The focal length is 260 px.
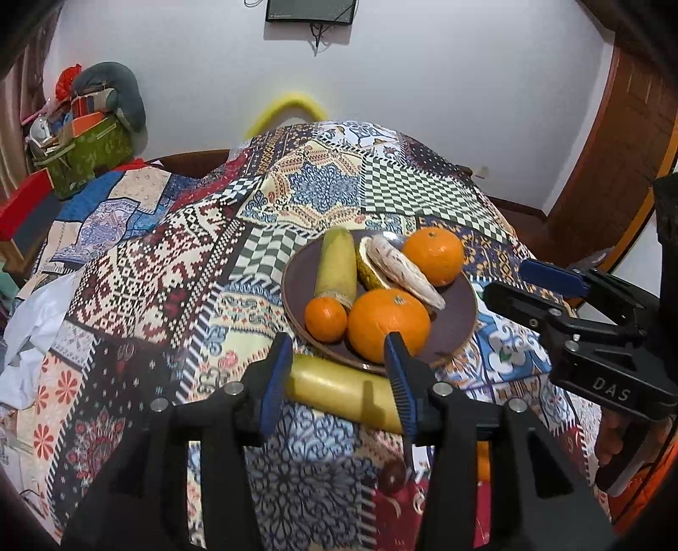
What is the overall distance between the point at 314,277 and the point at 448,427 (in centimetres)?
20.6

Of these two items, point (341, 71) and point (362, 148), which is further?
point (341, 71)

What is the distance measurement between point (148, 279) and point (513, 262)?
473 millimetres

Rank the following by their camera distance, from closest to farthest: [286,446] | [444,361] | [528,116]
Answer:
1. [286,446]
2. [444,361]
3. [528,116]

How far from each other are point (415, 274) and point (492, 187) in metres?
1.873

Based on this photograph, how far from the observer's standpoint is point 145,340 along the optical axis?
6.67 inches

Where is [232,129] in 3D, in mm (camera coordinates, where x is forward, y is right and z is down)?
(1172, -585, -782)

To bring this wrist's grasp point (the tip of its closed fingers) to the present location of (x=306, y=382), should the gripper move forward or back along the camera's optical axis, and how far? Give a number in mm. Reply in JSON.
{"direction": "forward", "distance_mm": 31}

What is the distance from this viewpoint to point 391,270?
0.226m

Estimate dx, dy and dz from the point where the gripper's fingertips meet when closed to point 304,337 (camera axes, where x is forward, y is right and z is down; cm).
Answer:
(6.4, -2.7, 1.4)

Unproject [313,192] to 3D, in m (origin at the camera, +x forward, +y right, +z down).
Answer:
(0.398, -0.042, -0.128)

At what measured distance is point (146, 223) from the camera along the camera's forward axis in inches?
22.21

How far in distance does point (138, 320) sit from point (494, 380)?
331 mm

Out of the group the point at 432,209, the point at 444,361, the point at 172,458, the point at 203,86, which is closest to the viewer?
the point at 172,458

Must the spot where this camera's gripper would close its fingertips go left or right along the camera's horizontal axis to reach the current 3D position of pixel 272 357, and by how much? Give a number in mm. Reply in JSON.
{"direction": "left", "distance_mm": 27}

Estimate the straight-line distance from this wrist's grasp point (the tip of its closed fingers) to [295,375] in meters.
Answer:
0.055

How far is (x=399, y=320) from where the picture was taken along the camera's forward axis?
0.576 ft

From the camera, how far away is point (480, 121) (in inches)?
48.14

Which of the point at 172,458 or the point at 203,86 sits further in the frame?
the point at 203,86

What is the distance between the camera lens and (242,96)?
104.4 cm

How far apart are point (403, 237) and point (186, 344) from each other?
0.265 meters

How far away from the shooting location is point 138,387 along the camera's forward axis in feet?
0.467

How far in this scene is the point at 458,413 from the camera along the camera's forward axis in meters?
0.064

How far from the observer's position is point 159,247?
23.7cm

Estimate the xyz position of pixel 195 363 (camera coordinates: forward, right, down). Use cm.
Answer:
(17.3, -11.2, 7.0)

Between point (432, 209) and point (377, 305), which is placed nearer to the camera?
point (377, 305)

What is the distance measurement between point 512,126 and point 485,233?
1.518 meters
